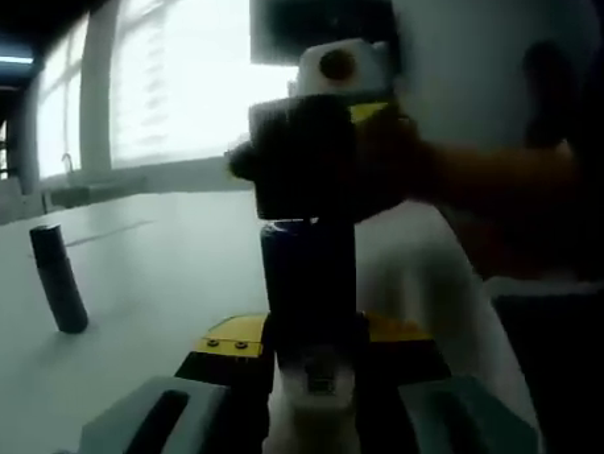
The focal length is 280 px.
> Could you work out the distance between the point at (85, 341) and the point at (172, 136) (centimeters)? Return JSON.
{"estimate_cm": 169.3}
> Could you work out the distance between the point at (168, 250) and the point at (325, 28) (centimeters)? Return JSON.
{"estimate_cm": 93.5}
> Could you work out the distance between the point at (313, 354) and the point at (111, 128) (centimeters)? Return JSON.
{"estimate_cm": 240.2}
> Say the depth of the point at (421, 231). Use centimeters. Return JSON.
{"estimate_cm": 35.6}
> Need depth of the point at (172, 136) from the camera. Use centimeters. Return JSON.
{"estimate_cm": 156.0}
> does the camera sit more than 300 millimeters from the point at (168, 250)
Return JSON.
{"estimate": true}
